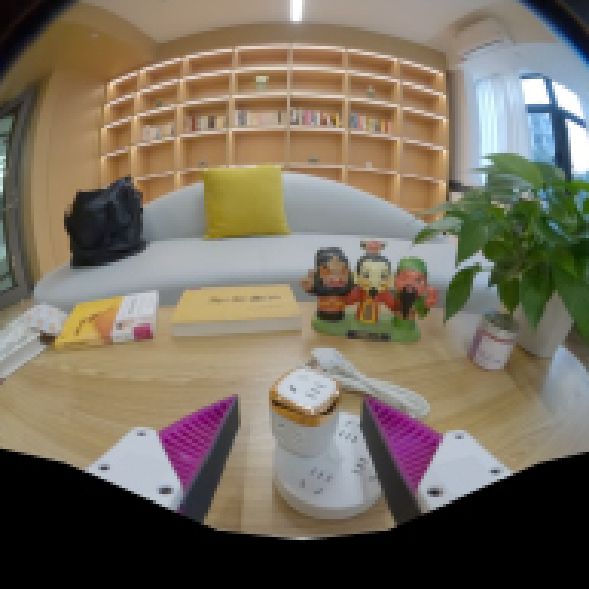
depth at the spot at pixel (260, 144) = 94.3 inches
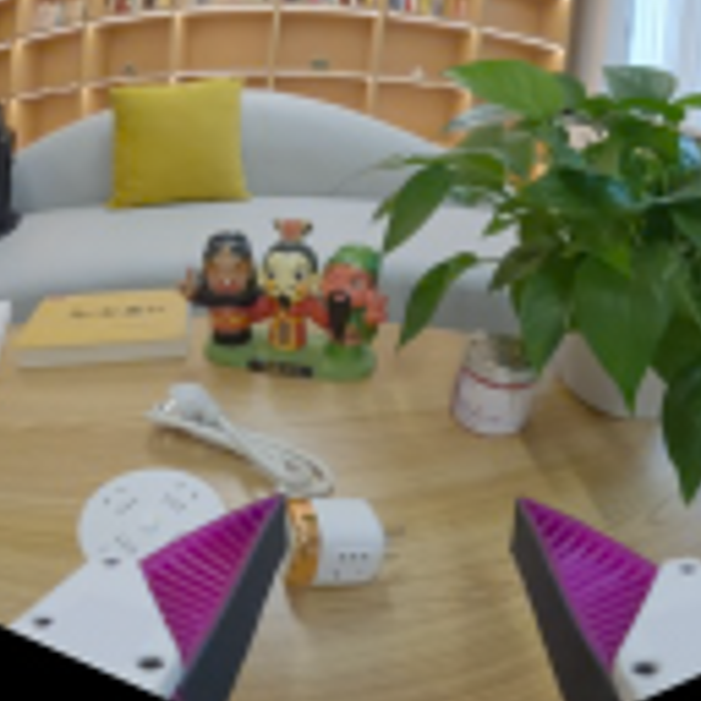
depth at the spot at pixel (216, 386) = 17.5 inches
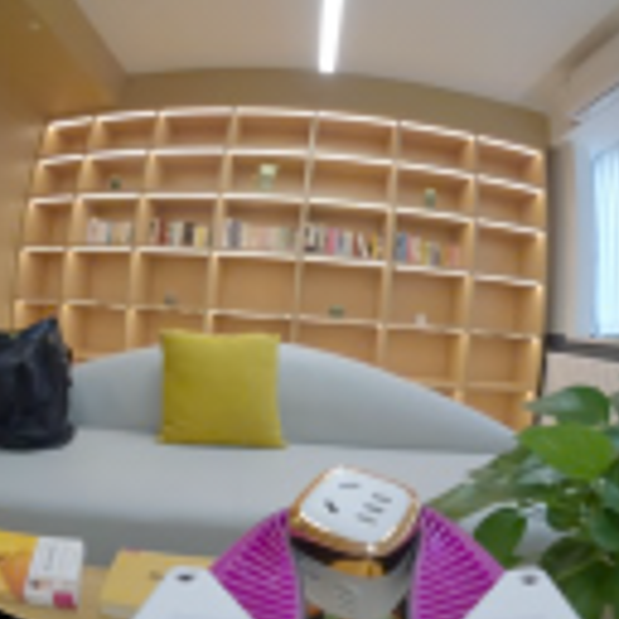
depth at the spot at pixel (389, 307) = 108.2 inches
